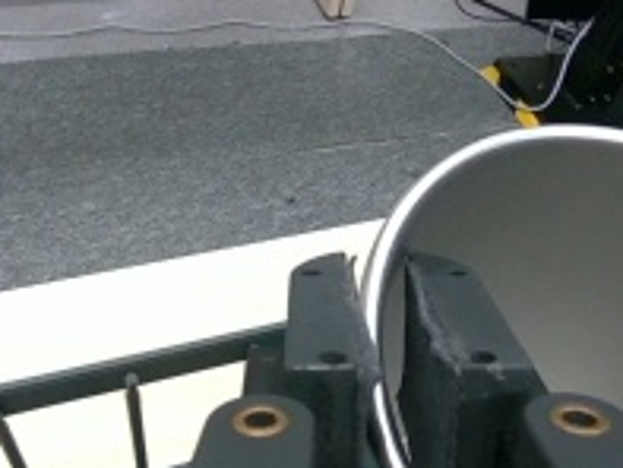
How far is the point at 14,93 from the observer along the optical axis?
1308 millimetres

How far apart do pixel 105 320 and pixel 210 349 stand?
0.132 metres

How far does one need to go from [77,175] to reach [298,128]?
0.426 metres

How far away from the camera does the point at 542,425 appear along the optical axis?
67 millimetres

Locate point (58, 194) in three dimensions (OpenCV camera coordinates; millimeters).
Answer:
(-421, -65, 1154)

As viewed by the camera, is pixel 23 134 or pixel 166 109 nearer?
pixel 23 134

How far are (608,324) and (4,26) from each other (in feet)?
5.017

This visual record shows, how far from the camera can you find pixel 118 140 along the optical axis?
49.59 inches

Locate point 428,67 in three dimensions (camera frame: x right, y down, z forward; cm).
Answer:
(26.3, -37.2, 155.6)

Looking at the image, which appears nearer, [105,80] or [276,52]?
[105,80]

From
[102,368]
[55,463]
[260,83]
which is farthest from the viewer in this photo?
[260,83]

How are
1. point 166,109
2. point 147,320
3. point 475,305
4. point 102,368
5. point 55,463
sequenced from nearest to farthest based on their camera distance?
1. point 475,305
2. point 102,368
3. point 55,463
4. point 147,320
5. point 166,109

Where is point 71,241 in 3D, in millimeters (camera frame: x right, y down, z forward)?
(-379, 13, 1090)

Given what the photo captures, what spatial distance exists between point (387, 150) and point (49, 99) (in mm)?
649

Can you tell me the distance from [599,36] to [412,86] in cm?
38.7

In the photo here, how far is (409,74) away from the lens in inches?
60.16

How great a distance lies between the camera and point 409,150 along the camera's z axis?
1351 mm

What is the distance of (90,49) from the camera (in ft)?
4.708

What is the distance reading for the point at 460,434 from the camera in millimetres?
76

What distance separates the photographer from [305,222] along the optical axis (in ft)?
3.891

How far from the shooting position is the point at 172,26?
1528 millimetres

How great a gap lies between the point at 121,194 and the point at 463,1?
107.9 centimetres

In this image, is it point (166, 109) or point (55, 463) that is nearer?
point (55, 463)
